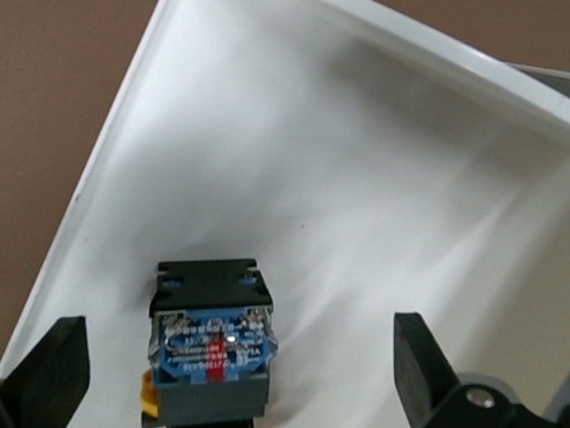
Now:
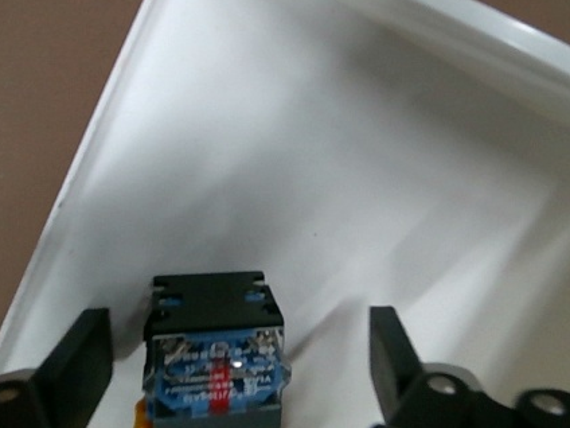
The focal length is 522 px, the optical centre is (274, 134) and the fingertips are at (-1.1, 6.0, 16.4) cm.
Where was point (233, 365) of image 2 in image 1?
[227, 338]
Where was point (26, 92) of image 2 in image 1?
[43, 94]
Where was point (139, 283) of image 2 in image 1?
[146, 268]
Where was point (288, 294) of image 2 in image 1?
[279, 278]
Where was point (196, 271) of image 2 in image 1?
[196, 258]
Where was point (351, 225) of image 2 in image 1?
[335, 218]
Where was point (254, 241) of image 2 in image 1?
[249, 232]
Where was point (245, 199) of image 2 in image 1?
[242, 195]
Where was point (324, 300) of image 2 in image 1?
[314, 284]
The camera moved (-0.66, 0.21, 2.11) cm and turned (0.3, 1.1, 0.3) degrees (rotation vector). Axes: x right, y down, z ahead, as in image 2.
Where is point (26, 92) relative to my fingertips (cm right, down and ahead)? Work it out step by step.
Same point in image 1: (43, 94)
Lens distortion: small
Without the rotation = (43, 94) rotated by (-0.3, -1.1, -0.3) degrees = (31, 98)
Parallax in y = 98 - 92 = 6 px, too small to triangulate
Depth: about 32.7 cm
Right of the camera: about -15.7 cm
Down from the camera: about -2.6 cm
Offset = (right, down, depth) - fingertips = (-15.7, -2.6, 32.7) - (-1.1, 6.0, 16.4) = (-14.6, -8.6, 16.3) cm
Would the fingertips close on that exact spot? no
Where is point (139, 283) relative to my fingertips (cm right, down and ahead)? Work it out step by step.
Same point in image 1: (146, 268)
Lens distortion: small, but the parallax is too slight for a reliable depth
Depth: about 14.8 cm
Right of the camera = (x - centre x) * depth / focal length = (139 - 274) * 14.8 / 522 = -3.8 cm
Down from the camera = (y - centre y) * depth / focal length = (283 - 134) * 14.8 / 522 = 4.2 cm
Offset = (right, down, depth) - fingertips = (-3.8, 4.2, 14.8) - (-1.1, 6.0, 16.4) = (-2.7, -1.8, -1.6) cm
Would the fingertips close on that exact spot? no
